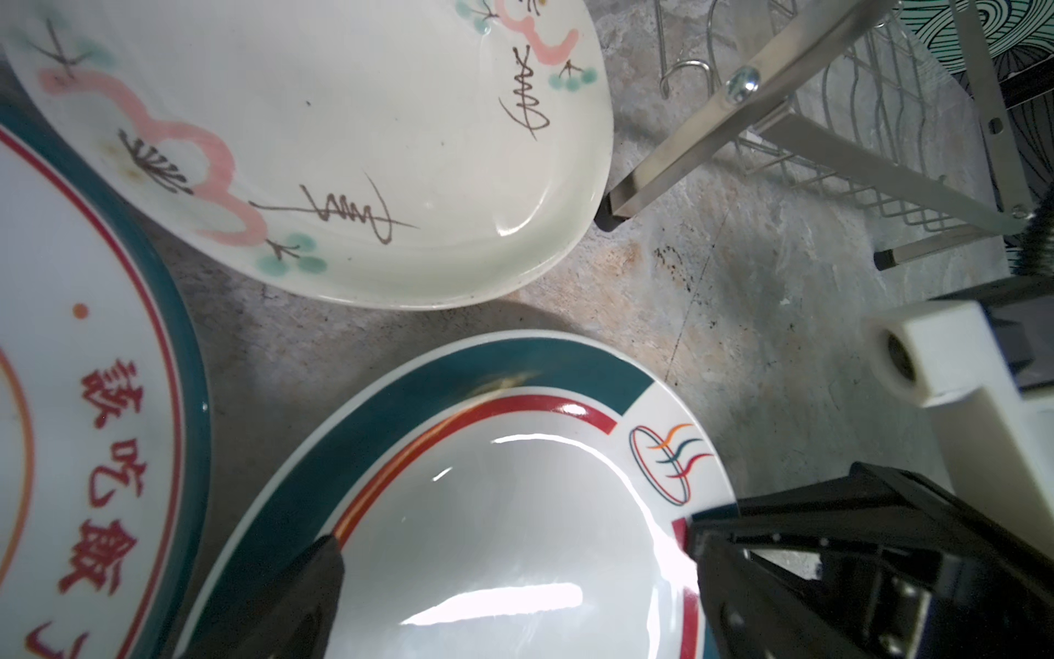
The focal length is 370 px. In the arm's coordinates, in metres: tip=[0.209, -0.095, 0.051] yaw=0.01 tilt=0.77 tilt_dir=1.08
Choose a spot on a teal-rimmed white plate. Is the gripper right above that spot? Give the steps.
Teal-rimmed white plate: pixel (506, 481)
Spot straight below the gripper: (463, 512)
Gap right in the image ~ 0.016 m
Gap up in the image ~ 0.009 m
Image right, in the arm's axes = (cos(yaw), sin(yaw)) = (cos(0.01), sin(0.01)) = (1.000, 0.010)
Image up, in the arm's axes = (-sin(yaw), cos(yaw)) = (-0.010, 1.000)
Move = gap right * image right + gap up * image up = 0.016 * (1.000, 0.010) + 0.009 * (-0.010, 1.000) = (0.016, 0.009) m
New position = tip + move = (0.209, -0.095) + (0.016, 0.009) = (0.225, -0.086) m
Length of the move = sqrt(0.016**2 + 0.009**2) = 0.018 m
Lined up (within 0.02 m)? 0.018 < 0.02, so yes
